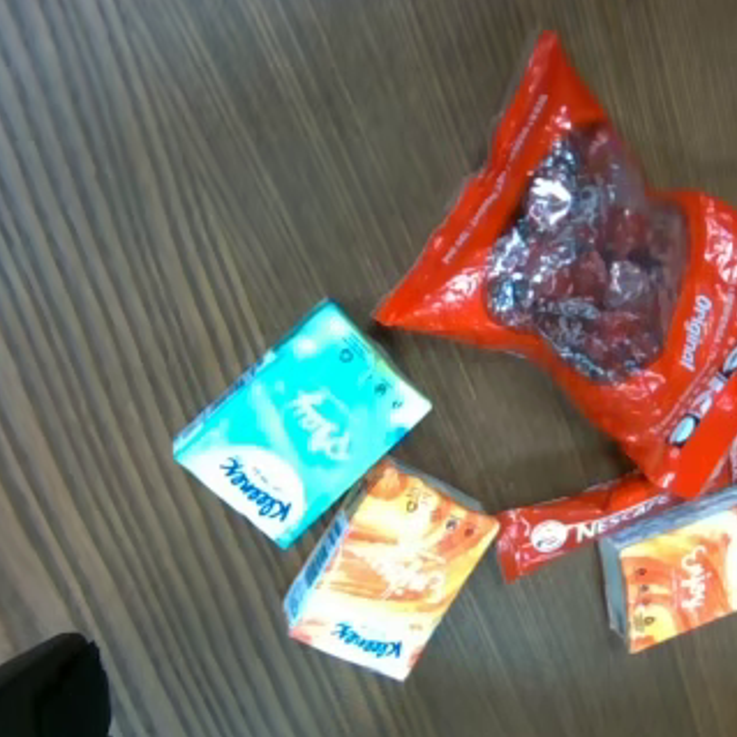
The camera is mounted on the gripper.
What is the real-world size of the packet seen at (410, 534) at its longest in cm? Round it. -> Estimated 8 centimetres.
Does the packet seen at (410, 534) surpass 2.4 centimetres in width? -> yep
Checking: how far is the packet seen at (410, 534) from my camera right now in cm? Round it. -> Maybe 28 centimetres.
